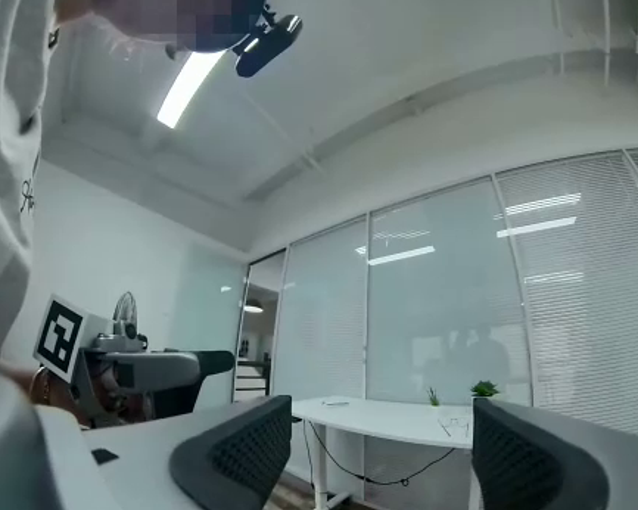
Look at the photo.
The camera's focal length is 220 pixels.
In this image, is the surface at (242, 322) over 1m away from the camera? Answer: Yes.
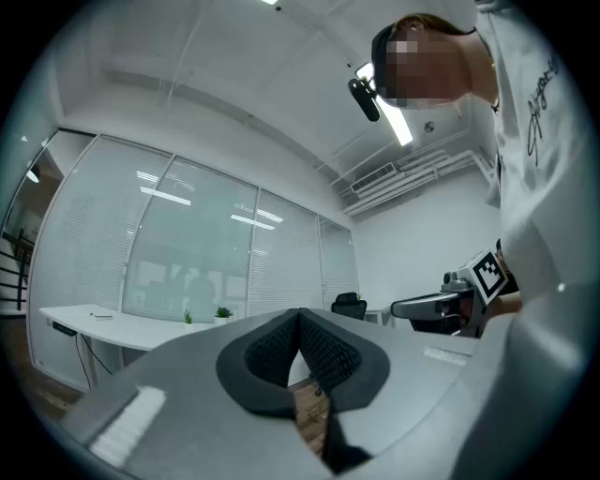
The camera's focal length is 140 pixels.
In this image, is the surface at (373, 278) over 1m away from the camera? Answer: Yes.
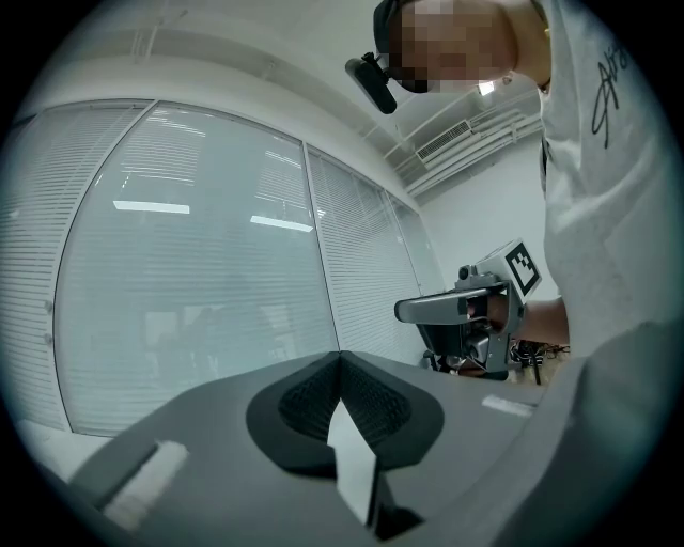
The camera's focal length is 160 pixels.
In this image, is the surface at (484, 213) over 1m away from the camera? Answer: Yes.
